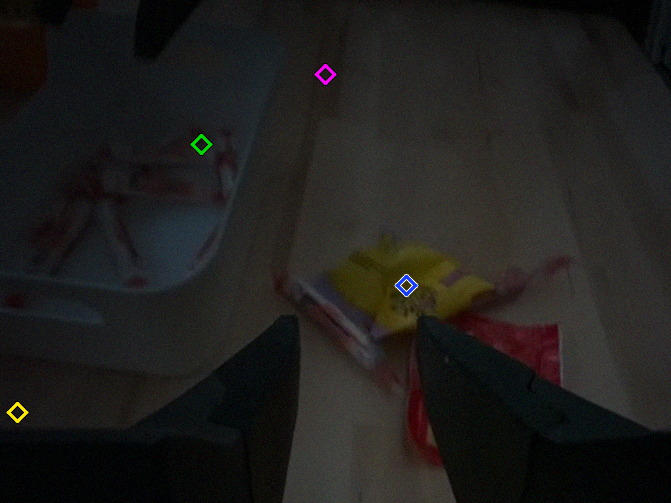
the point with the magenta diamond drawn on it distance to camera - 16 inches
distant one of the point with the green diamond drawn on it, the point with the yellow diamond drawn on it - The point with the green diamond drawn on it
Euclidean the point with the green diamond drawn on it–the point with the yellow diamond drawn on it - 8 inches
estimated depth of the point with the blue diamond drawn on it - 9 inches
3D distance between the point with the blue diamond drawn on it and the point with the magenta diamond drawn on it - 10 inches
